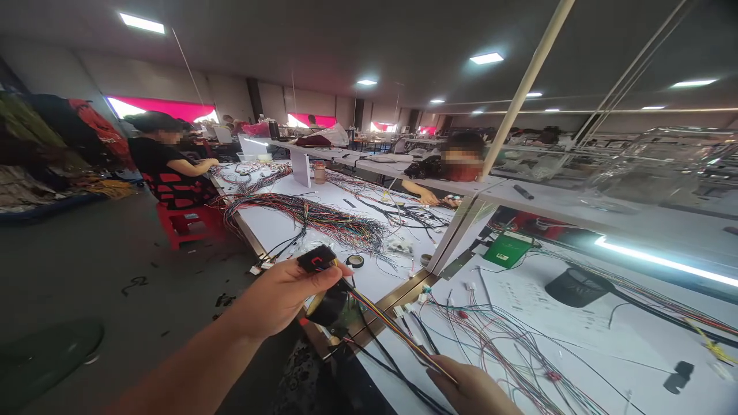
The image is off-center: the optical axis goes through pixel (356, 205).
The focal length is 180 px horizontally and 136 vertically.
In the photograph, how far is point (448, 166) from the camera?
0.464 meters

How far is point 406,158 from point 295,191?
0.764 m

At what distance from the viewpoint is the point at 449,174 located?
463mm

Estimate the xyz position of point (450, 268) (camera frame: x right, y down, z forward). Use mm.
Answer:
(305, 272, 590)

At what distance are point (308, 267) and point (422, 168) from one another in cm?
40.6

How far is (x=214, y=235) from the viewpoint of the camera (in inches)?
67.22

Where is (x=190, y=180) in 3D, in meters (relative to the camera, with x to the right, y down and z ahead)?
(-1.264, -0.261, 1.389)

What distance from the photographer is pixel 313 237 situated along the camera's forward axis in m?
0.623

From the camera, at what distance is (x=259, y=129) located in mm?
1391

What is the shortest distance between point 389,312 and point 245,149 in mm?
2261

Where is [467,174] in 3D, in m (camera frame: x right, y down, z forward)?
(0.282, -0.106, 0.461)

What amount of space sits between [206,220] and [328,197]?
1.292 metres

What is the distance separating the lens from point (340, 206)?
0.963 metres

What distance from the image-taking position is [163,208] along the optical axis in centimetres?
143.7

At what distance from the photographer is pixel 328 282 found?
17.9cm

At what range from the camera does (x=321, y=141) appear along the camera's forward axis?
3.459 feet
